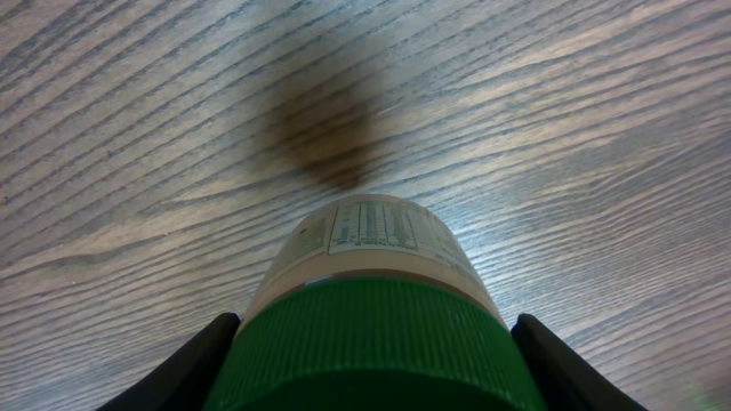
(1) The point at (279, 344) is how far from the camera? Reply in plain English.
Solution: The point at (279, 344) is at a depth of 6.0 cm.
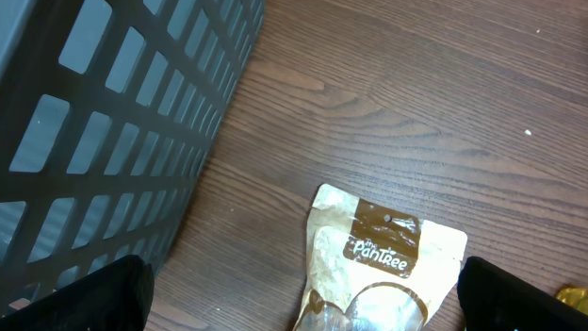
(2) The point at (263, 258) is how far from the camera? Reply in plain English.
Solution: The point at (263, 258) is at a depth of 32.2 cm.
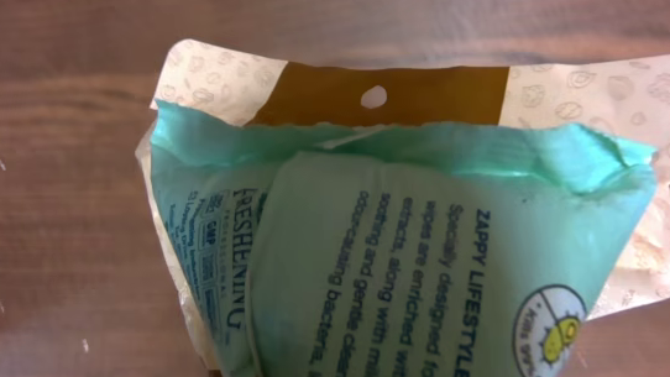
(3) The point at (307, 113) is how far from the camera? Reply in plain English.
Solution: The point at (307, 113) is at a depth of 18.7 cm.
